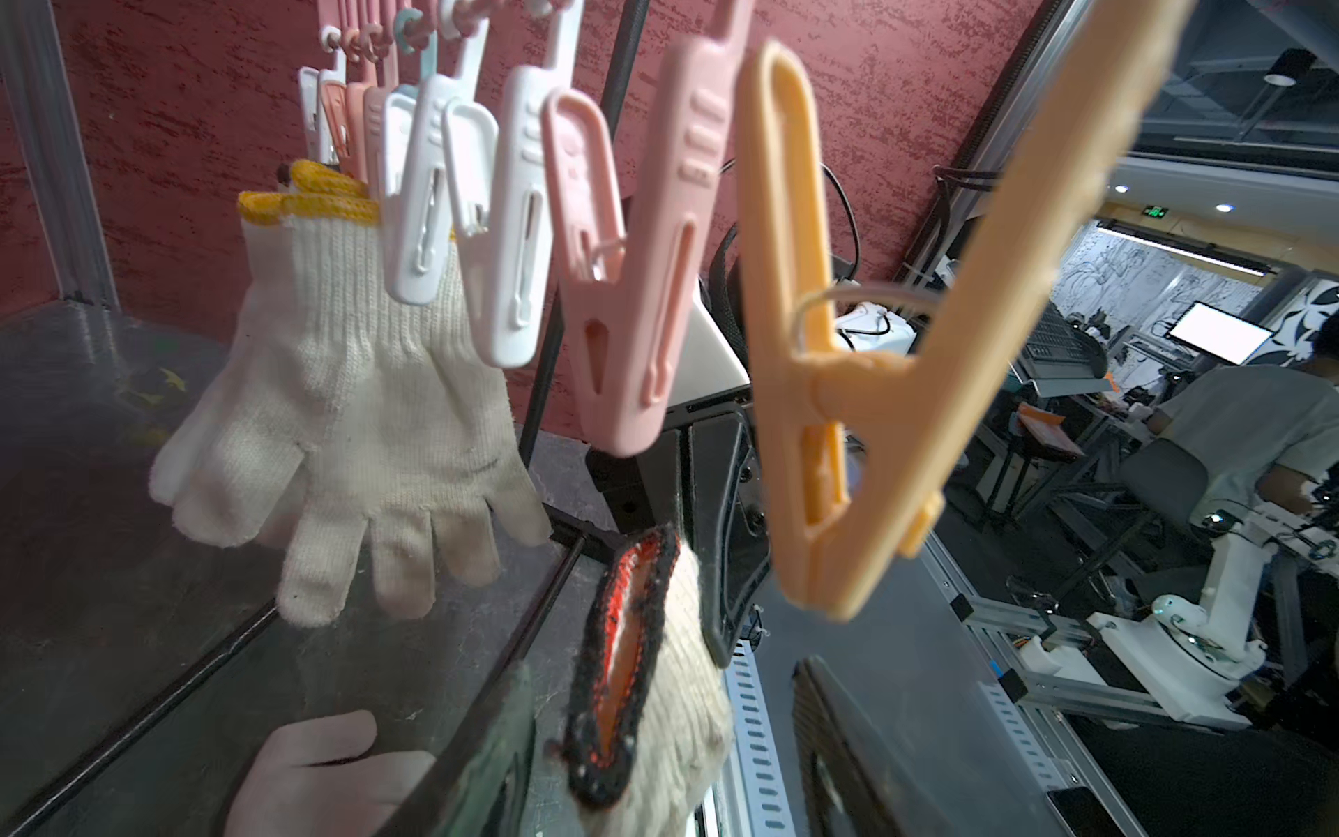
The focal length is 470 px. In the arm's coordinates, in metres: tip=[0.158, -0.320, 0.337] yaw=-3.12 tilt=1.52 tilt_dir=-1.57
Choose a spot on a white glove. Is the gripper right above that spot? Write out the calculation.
White glove: pixel (300, 797)
Spot straight below the gripper: (665, 681)
Gap right in the image ≈ -0.131 m
Gap up in the image ≈ 0.082 m, ignoring height (the point only appears below the landing spot because of the viewpoint)
Image right, in the arm's axes = (cos(yaw), sin(yaw)) = (cos(-3.12), sin(-3.12)) = (-1.000, -0.022)
Image up, in the arm's axes = (-sin(yaw), cos(yaw)) = (0.022, -1.000)
Move = gap right × image right + gap up × image up = -0.131 × (-1.000, -0.022) + 0.082 × (0.022, -1.000) = (0.133, -0.079) m
New position = tip + move = (0.158, -0.320) + (0.133, -0.079) = (0.291, -0.399) m
Distance to move = √(0.133² + (-0.079)²) = 0.155 m
Lined up (within 0.02 m)? 0.155 ≥ 0.02, so no
